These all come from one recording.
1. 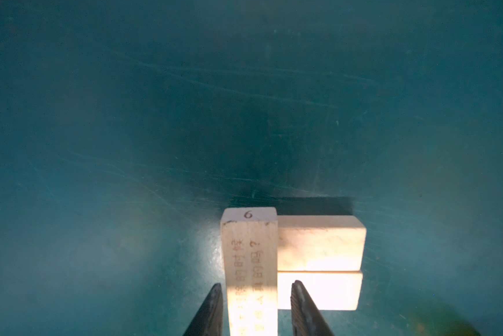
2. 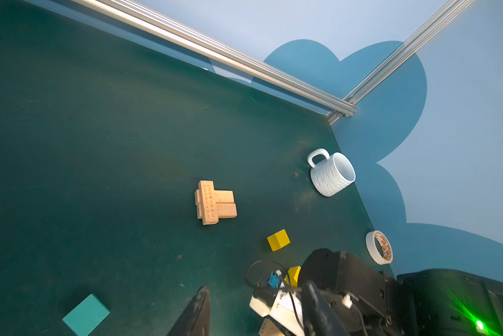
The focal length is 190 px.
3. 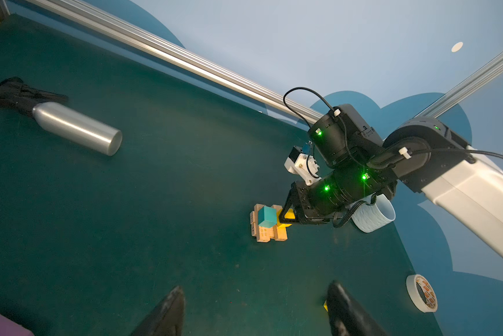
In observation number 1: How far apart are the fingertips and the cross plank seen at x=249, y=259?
1.8 cm
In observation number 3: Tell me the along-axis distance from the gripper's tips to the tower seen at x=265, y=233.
25.4 cm
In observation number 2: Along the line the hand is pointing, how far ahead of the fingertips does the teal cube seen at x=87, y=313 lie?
7.2 cm
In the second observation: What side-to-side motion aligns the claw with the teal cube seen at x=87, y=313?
18.5 cm left
